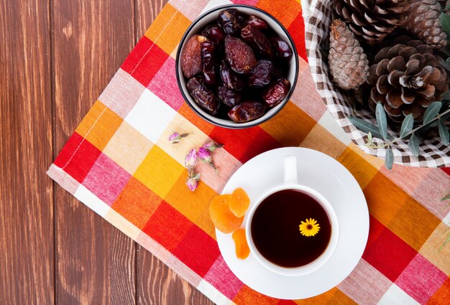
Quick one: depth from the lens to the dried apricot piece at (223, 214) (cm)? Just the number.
65.8
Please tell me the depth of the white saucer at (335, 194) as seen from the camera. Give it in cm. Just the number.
66.4
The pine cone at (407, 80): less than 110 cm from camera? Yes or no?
yes
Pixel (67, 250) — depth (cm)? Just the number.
72.9
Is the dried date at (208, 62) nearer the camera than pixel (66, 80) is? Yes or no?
yes
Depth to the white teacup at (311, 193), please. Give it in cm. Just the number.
64.1
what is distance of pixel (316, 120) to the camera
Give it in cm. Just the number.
68.7
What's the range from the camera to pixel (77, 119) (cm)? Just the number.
71.8
